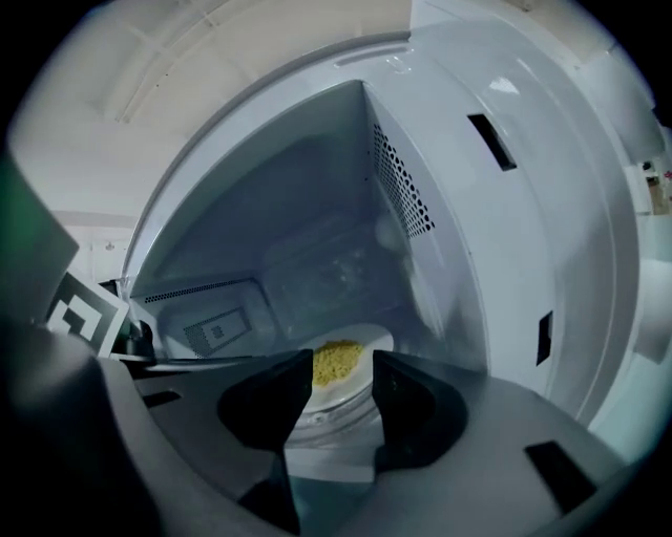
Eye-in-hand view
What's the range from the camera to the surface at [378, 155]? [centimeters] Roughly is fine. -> 8 centimeters.
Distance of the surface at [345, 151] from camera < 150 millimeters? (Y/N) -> Y.
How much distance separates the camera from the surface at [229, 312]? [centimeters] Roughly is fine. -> 27 centimeters.
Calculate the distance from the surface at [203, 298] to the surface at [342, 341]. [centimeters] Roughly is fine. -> 24 centimeters.
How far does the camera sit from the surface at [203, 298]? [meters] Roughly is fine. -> 0.21 meters.
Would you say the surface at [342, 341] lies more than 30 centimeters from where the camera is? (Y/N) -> N.
